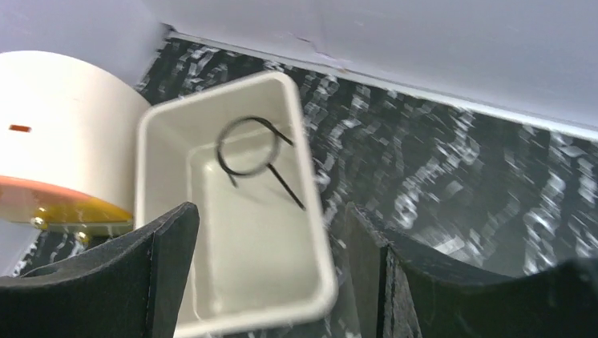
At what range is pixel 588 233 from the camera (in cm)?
42.3

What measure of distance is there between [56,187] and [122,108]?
13.7 cm

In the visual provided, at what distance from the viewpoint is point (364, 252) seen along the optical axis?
4.44 inches

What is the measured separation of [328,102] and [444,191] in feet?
0.75

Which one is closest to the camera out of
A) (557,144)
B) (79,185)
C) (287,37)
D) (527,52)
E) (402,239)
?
(402,239)

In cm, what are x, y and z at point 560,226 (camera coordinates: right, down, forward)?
(32.1, 7.0, 43.2)

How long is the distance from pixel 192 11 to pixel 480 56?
0.51 m

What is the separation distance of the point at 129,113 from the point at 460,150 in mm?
463

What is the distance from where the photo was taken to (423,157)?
50.4 cm

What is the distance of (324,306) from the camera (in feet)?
1.05

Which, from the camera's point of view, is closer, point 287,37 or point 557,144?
point 557,144

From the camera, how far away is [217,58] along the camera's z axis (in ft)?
2.21

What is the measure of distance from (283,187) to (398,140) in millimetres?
186

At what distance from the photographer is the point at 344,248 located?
0.48 metres

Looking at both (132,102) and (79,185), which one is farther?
(132,102)

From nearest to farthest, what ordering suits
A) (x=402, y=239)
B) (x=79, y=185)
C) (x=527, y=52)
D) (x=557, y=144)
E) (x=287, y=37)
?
(x=402, y=239)
(x=79, y=185)
(x=527, y=52)
(x=557, y=144)
(x=287, y=37)

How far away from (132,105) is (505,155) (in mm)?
516

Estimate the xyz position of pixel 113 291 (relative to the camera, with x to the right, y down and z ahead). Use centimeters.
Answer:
(-4.1, 2.7, 7.5)

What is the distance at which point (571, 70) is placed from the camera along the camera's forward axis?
42.1 centimetres

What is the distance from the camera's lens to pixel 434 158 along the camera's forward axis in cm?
49.9

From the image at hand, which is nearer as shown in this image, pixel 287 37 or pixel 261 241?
pixel 261 241

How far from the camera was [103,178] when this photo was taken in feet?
1.34

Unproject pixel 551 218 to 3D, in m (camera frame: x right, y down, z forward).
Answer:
(0.313, 0.061, 0.438)
